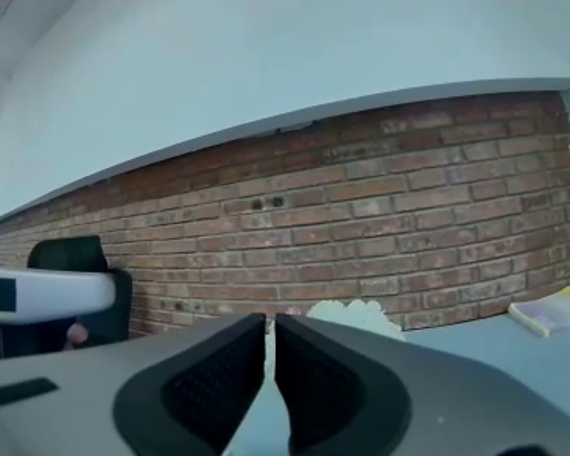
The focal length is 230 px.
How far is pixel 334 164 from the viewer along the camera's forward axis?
69.5 cm

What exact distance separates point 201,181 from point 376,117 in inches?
25.04

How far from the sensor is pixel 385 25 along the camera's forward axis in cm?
49.3

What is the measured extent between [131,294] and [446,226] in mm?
1161

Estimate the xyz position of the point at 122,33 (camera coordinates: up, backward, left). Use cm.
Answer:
(93.5, -76.2, 79.2)

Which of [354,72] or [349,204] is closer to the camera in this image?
[354,72]

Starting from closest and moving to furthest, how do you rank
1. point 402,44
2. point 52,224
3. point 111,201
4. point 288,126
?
point 402,44 < point 288,126 < point 111,201 < point 52,224

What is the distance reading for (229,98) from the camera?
0.626 metres

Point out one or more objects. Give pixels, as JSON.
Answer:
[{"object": "book", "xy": [569, 310]}]

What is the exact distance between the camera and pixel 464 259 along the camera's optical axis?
60.8 centimetres

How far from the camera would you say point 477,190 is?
1.926ft

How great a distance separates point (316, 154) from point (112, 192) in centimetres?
96.6

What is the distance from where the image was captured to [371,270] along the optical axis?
26.91 inches

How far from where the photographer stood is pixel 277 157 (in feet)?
2.427

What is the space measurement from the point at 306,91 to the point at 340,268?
0.520m

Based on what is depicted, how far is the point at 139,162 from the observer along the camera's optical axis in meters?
0.785

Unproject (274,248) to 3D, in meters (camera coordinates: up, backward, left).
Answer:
(-0.066, -0.759, 0.032)
